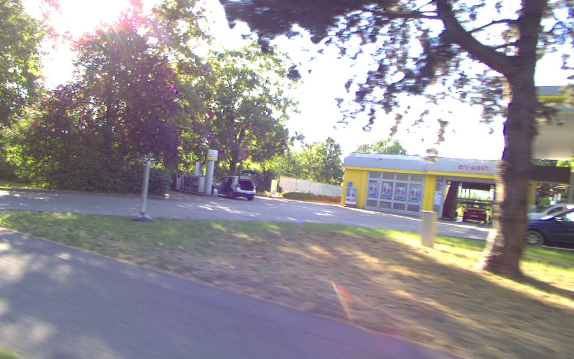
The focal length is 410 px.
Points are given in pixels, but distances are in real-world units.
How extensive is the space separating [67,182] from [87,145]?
6.32 ft

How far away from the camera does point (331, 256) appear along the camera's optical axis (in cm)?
866

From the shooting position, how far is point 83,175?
1798 cm

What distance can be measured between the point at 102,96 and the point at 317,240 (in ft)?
41.0

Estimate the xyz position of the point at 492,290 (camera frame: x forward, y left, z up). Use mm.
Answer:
(7158, -3451, -1812)

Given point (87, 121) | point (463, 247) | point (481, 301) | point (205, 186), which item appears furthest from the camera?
point (205, 186)

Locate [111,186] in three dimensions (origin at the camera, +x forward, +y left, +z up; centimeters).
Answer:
(1866, 827, -31)

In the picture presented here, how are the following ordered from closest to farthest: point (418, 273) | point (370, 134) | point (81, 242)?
point (81, 242)
point (418, 273)
point (370, 134)

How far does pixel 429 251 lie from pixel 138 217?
874 centimetres

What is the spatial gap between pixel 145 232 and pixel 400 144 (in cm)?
7010

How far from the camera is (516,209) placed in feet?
26.4

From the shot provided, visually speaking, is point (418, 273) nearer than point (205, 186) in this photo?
Yes

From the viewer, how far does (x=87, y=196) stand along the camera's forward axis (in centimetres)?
1792

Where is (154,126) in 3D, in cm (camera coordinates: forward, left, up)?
(2092, 689, 264)

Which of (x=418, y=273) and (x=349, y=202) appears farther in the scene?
(x=349, y=202)

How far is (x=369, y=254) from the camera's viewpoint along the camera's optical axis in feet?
30.2

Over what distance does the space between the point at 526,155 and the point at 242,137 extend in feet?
104

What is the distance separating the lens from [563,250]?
12.8 m

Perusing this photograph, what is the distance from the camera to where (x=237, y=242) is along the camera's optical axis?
358 inches

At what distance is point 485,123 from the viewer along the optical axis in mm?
11934

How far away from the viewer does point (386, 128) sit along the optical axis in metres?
11.3

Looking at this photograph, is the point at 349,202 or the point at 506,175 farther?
the point at 349,202

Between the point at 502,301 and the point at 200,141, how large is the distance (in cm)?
2701
